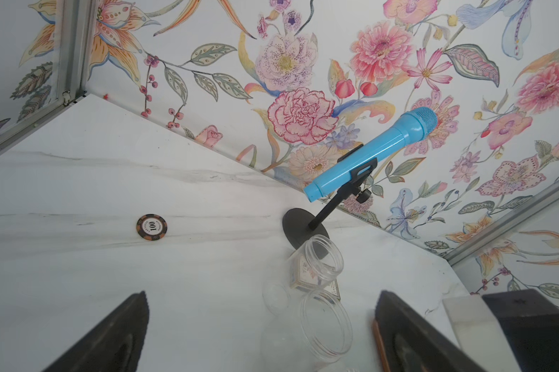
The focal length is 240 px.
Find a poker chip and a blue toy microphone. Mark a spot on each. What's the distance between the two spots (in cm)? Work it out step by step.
Poker chip: at (151, 225), depth: about 33.6 cm
Blue toy microphone: at (346, 176), depth: about 36.9 cm
Gap in the image plane: about 29.2 cm
Depth gap = 36.9 - 33.6 = 3.3 cm
Distance = sqrt(gap in the image plane^2 + depth gap^2) = sqrt(29.2^2 + 3.3^2) = 29.4 cm
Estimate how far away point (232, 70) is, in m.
0.48
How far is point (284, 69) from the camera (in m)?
0.49
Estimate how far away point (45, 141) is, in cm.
34.1
